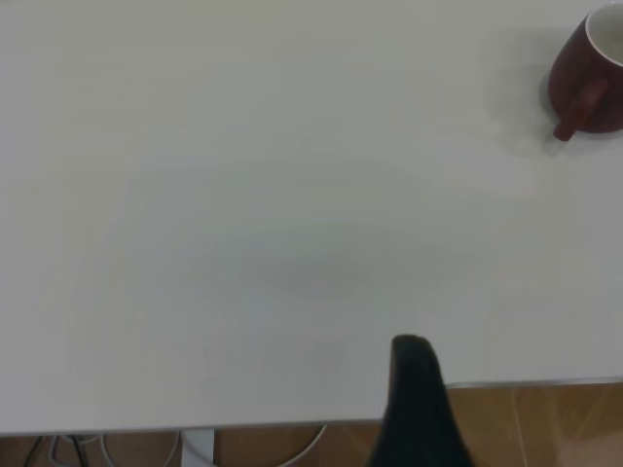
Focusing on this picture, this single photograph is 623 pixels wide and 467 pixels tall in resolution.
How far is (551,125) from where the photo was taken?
0.56m

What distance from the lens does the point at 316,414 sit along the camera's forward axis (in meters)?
0.45

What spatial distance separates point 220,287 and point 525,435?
0.88 metres

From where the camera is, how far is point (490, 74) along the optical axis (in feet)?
1.91

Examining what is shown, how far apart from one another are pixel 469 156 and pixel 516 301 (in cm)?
14.0

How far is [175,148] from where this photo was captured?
0.54m

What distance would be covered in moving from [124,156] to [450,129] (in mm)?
298

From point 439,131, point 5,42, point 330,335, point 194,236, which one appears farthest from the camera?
point 5,42

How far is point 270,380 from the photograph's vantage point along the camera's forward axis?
45.7cm

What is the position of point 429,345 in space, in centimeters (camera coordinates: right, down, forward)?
(8.2, 7.7, 43.8)

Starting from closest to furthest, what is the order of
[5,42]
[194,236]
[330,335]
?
1. [330,335]
2. [194,236]
3. [5,42]

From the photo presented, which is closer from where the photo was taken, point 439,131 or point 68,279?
point 68,279

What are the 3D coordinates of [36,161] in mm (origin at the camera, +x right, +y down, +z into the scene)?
(-250, -71, 536)

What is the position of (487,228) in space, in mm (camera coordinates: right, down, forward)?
(145, -11, 513)

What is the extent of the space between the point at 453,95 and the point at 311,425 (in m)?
0.33

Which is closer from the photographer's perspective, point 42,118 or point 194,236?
point 194,236

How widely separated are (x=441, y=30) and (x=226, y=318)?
0.36 m

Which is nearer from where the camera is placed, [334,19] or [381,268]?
[381,268]

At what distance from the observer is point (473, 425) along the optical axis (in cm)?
115.4

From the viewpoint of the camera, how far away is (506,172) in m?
0.54

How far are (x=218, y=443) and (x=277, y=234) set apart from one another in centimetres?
75.0

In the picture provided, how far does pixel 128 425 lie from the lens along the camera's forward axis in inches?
17.44

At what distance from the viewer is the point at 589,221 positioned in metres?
0.52
